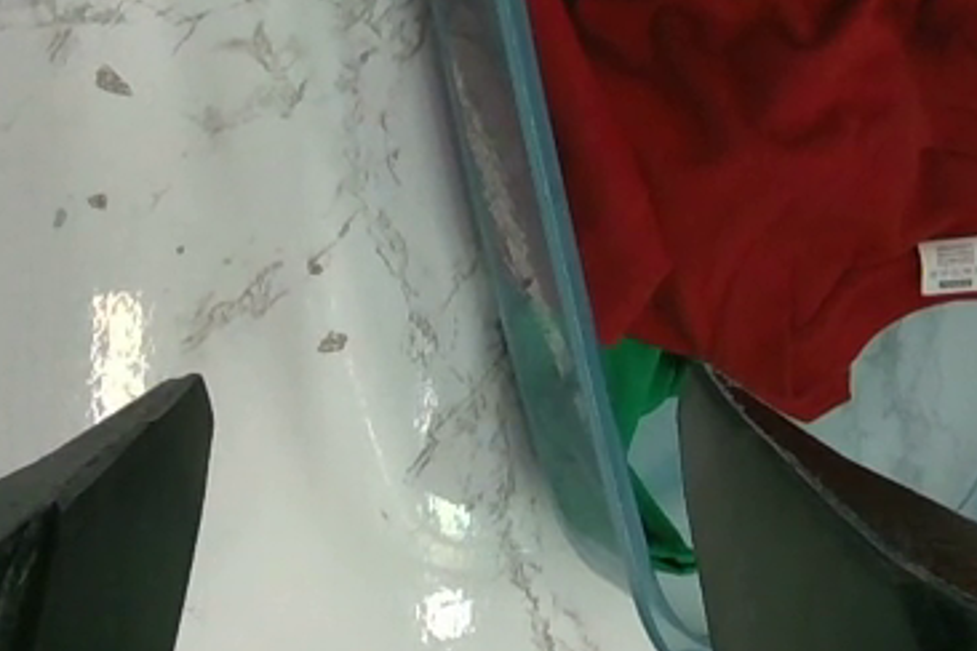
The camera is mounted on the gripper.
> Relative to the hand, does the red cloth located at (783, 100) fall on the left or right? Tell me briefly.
The answer is right.
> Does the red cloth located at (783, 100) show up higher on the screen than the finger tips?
Yes.
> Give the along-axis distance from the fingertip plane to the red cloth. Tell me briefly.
About 17 centimetres.
